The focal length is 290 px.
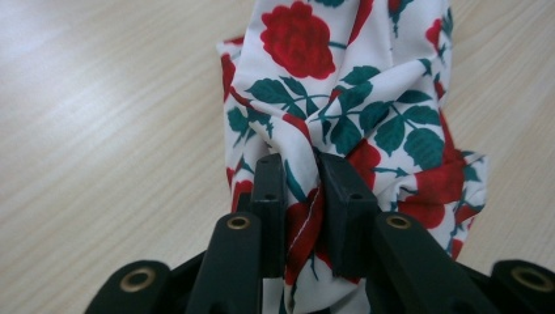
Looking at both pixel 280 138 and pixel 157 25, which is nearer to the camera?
pixel 280 138

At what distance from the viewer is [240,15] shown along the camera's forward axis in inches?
8.79

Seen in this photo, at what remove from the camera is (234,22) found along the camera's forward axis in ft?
0.718

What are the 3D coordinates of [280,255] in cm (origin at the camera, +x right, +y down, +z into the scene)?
(0.1, 2.8, 7.9)

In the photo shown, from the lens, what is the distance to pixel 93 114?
18.2 centimetres

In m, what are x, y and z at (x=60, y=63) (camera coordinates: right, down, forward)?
(-0.159, -0.069, 0.207)

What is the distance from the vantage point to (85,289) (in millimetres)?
132

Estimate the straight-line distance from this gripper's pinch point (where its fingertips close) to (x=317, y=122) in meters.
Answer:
0.025

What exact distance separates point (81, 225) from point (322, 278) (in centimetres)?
12.9

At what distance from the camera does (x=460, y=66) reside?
187mm

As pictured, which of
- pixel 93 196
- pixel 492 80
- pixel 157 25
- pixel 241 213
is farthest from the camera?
pixel 157 25

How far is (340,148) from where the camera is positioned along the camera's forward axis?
132 mm

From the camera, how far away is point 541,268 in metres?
0.057

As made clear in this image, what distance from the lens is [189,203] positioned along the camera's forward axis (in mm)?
150

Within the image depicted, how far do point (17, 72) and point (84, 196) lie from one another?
0.127 m

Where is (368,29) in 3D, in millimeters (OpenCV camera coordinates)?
(49, -70, 154)

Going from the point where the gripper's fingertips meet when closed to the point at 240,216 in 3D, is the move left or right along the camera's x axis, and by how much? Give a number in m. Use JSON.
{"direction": "left", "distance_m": 0.019}

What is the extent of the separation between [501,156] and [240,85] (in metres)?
0.147

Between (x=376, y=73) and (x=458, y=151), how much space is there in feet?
0.202

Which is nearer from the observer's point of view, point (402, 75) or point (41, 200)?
point (402, 75)

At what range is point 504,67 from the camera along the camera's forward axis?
0.184m

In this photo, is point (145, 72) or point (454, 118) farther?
point (145, 72)

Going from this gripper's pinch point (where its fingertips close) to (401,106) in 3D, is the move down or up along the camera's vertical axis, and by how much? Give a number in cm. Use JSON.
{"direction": "up", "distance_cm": 3.4}

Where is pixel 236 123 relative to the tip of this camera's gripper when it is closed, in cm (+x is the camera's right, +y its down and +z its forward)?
(-3.2, -2.6, 4.3)

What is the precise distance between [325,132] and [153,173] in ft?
0.324

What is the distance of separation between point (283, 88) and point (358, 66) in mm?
42

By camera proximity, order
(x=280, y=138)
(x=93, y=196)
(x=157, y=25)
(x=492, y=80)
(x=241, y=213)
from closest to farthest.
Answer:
(x=241, y=213) → (x=280, y=138) → (x=93, y=196) → (x=492, y=80) → (x=157, y=25)
